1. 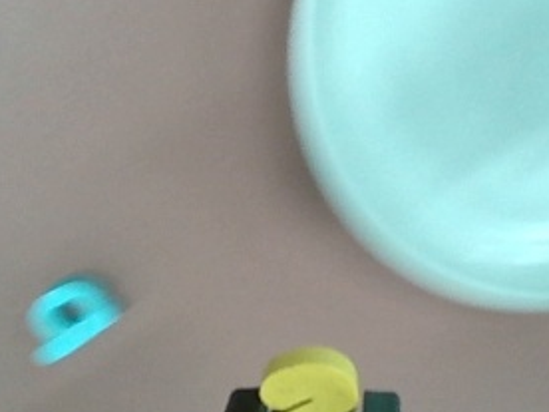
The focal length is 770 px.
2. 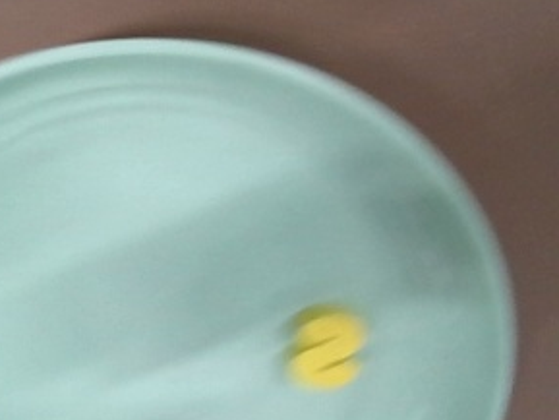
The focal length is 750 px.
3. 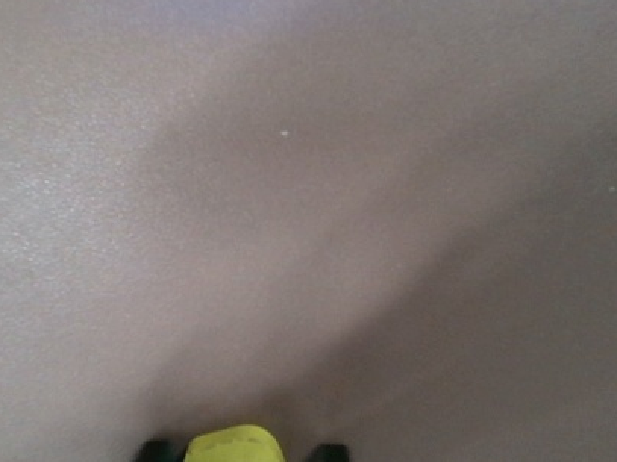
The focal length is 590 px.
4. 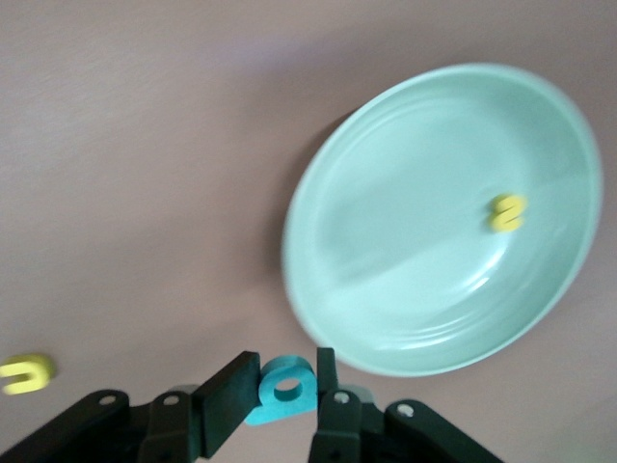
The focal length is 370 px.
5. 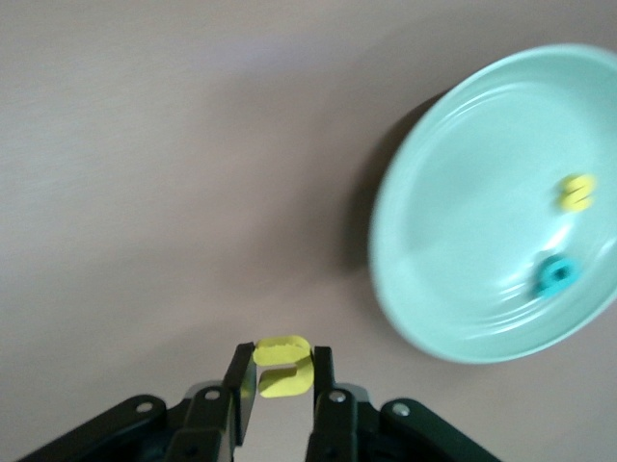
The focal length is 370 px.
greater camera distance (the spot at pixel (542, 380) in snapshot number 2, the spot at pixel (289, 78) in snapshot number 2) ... spot at pixel (542, 380) in snapshot number 2
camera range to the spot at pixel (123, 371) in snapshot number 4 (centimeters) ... 24.8
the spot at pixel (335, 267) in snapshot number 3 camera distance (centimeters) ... 14.5
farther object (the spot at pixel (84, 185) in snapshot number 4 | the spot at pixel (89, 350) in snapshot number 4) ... spot at pixel (89, 350) in snapshot number 4
